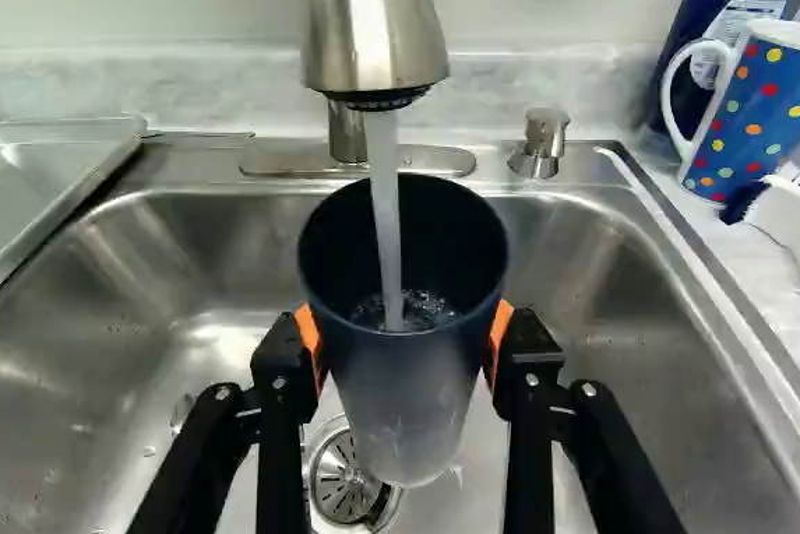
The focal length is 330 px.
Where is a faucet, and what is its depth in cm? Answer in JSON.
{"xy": [376, 55], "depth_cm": 10.0}
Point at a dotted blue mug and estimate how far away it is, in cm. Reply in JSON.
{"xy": [775, 81], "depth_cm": 24.4}
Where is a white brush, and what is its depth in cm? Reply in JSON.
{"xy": [775, 207], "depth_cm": 27.9}
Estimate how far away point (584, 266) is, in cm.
34.9
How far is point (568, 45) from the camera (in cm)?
37.4
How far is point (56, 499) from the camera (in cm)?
28.4
